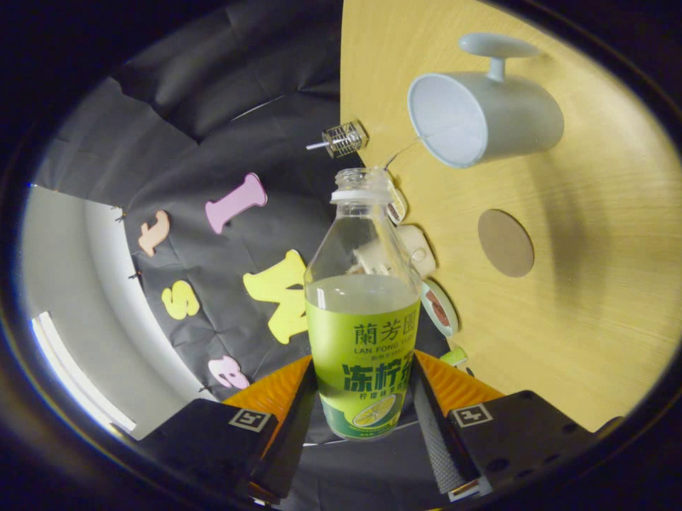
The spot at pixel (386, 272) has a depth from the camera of 10.1 cm.
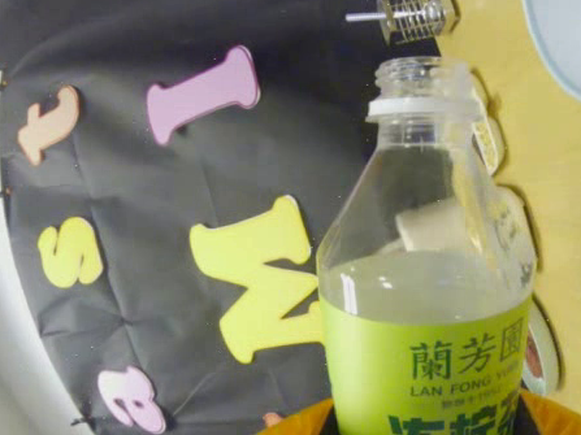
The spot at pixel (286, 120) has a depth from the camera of 79.8 cm.
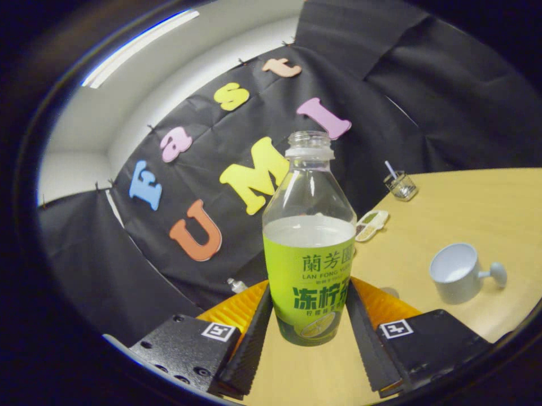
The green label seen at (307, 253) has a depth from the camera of 9.5 cm.
